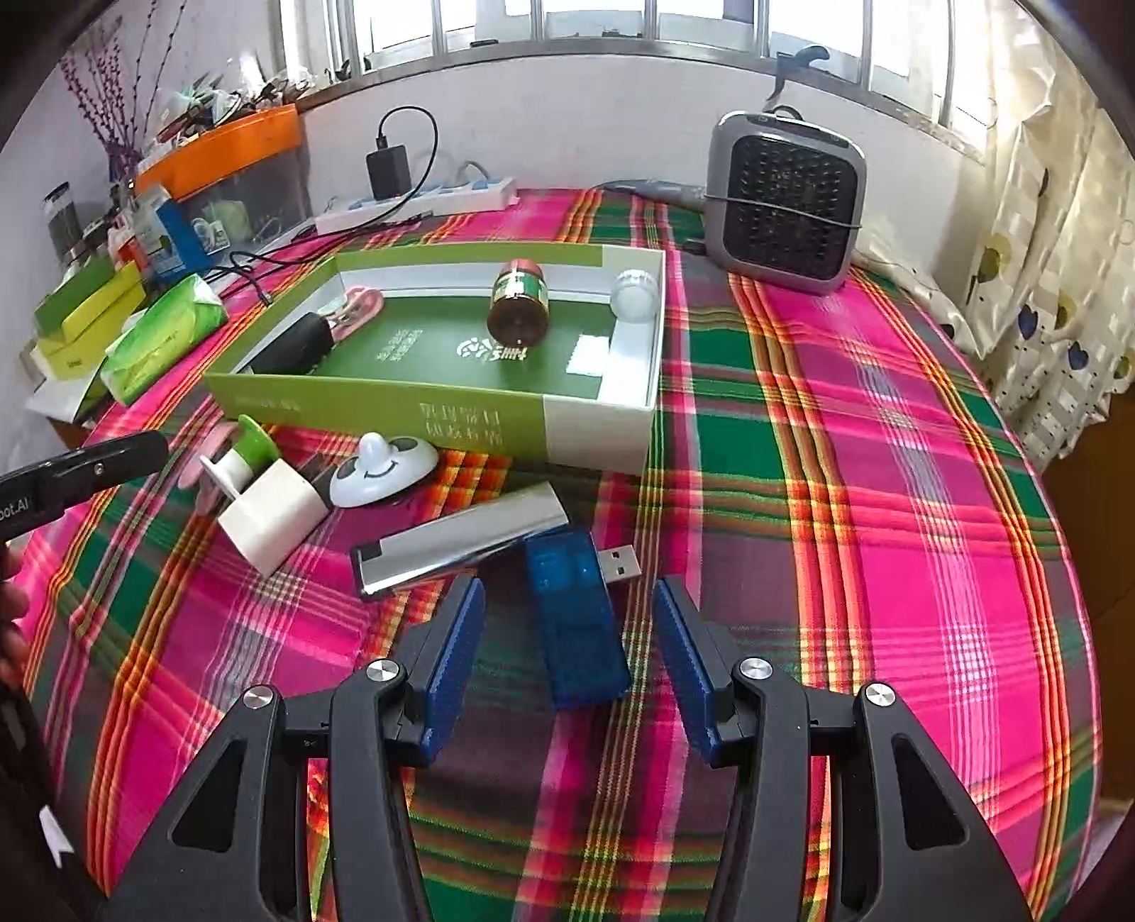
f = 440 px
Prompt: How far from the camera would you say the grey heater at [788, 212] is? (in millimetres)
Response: Roughly 233 millimetres

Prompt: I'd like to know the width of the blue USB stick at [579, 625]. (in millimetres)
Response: Roughly 22 millimetres

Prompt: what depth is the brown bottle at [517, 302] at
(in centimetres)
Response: Roughly 20.3 centimetres

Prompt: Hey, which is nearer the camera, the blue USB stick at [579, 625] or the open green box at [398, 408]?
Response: The blue USB stick

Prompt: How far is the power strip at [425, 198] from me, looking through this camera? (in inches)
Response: Roughly 15.9 inches

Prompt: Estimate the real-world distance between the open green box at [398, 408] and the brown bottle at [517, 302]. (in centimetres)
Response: Roughly 8.2 centimetres

